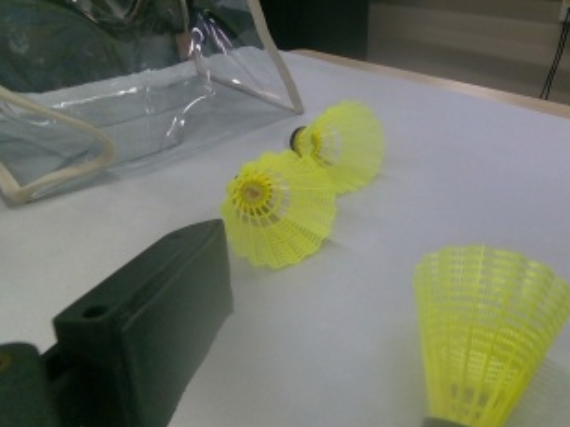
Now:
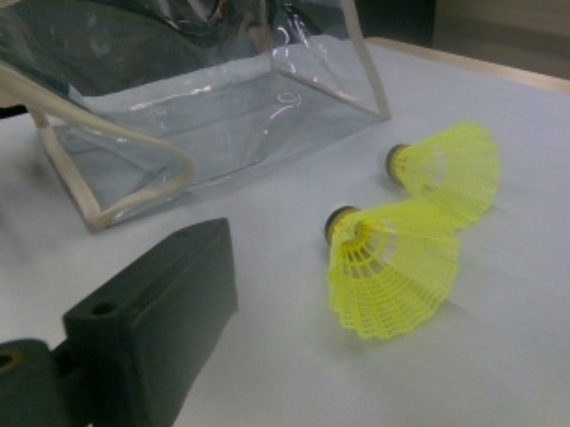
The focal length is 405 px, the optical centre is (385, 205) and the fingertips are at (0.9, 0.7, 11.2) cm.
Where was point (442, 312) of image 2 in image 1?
[326, 248]
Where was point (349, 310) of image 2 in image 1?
[245, 247]
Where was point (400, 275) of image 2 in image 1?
[291, 222]
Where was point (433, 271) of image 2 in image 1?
[315, 215]
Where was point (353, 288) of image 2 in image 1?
[250, 232]
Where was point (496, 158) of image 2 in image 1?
[380, 133]
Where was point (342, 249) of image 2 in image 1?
[243, 205]
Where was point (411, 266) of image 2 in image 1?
[299, 214]
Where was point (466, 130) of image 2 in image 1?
[352, 109]
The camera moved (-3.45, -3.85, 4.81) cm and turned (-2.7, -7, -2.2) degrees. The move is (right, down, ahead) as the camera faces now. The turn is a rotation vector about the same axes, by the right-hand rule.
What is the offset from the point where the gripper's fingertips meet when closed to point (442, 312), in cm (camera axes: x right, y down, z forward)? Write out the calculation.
In image 1: (326, 248)
Lens distortion: small
Without the rotation = (326, 248) rotated by (2.7, 7, 2.2) degrees = (375, 227)
Parallax in y = 227 - 312 = -85 px
Pixels from centre = 227 - 205 = 22 px
Depth = (focal length * move down - pixels from centre * move ahead) / parallax = (405 * (-3.85) - 22 * 4.81) / (-85) = (-1559.25 - 105.82) / (-85) = -1665.07 / (-85) = 19.6 cm
Right of the camera = (x - centre x) * depth / focal length = (442 - 385) * 19.6 / 405 = 2.8 cm
Down from the camera = (y - centre y) * depth / focal length = (312 - 205) * 19.6 / 405 = 5.2 cm
Offset = (right, down, depth) - fingertips = (2.8, 5.2, 19.6) - (0.9, 0.7, 11.2) = (1.9, 4.5, 8.4) cm
Would the fingertips close on that exact spot? no
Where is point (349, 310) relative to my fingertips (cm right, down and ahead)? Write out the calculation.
In image 1: (245, 247)
Lens distortion: small
Without the rotation = (245, 247) rotated by (2.7, 7, 2.2) degrees = (298, 222)
Parallax in y = 222 - 310 = -88 px
Pixels from centre = 222 - 205 = 17 px
Depth = (focal length * move down - pixels from centre * move ahead) / parallax = (405 * (-3.85) - 17 * 4.81) / (-88) = (-1559.25 - 81.77) / (-88) = -1641.02 / (-88) = 18.6 cm
Right of the camera = (x - centre x) * depth / focal length = (349 - 385) * 18.6 / 405 = -1.7 cm
Down from the camera = (y - centre y) * depth / focal length = (310 - 205) * 18.6 / 405 = 4.8 cm
Offset = (right, down, depth) - fingertips = (-1.7, 4.8, 18.6) - (0.9, 0.7, 11.2) = (-2.6, 4.1, 7.4) cm
Would the fingertips close on that exact spot? no
